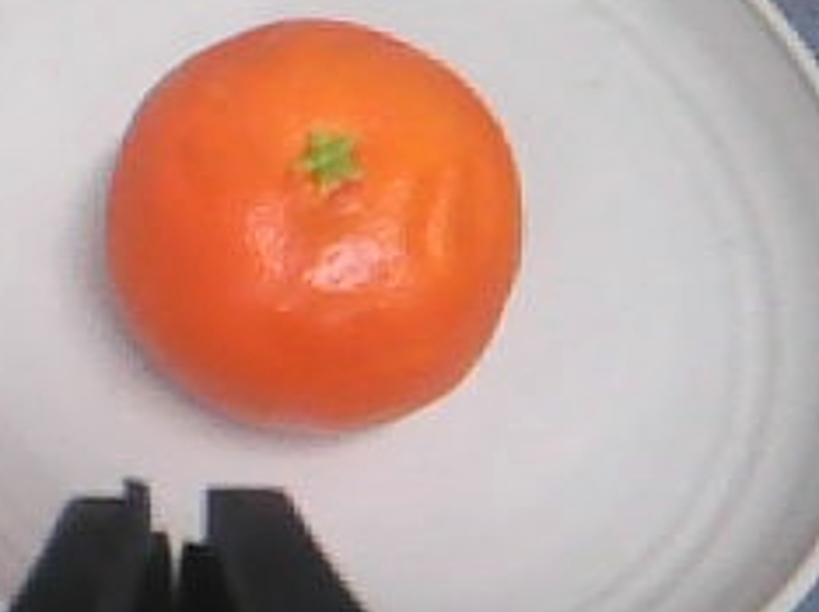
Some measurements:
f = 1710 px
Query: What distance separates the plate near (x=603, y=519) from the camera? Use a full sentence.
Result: In this image, the depth of the plate near (x=603, y=519) is roughly 31.0 centimetres.
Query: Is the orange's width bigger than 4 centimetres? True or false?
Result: True.
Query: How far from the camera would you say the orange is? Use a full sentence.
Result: From the viewpoint of this photo, the orange is 27.2 centimetres away.
